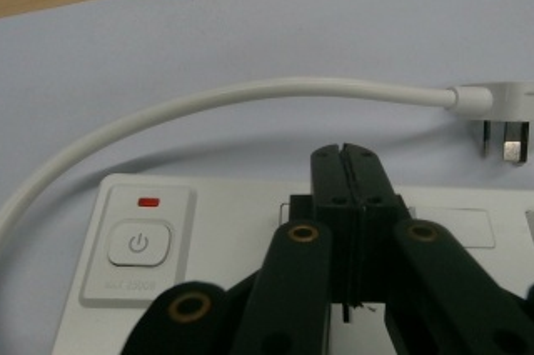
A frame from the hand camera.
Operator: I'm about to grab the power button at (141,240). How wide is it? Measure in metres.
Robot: To grasp the power button at (141,240), the gripper must open about 0.018 m.
